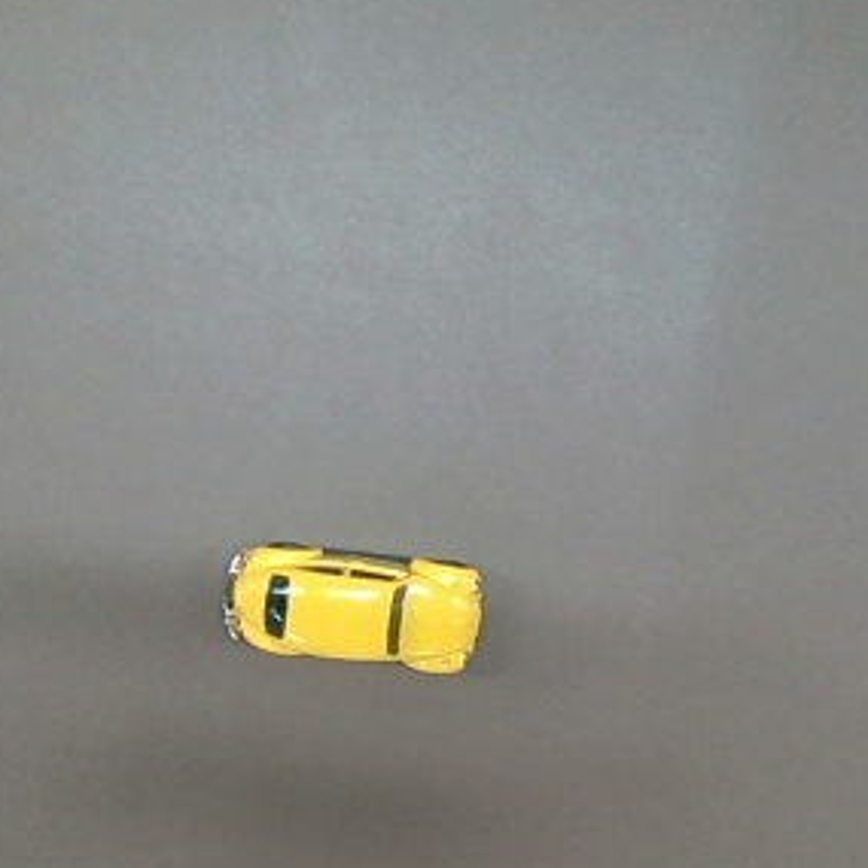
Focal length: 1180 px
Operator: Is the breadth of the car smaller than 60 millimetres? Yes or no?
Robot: Yes
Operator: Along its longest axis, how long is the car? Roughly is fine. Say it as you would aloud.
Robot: One hundred eight millimetres
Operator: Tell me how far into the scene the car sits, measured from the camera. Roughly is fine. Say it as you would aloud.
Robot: Four hundred eighty-four millimetres
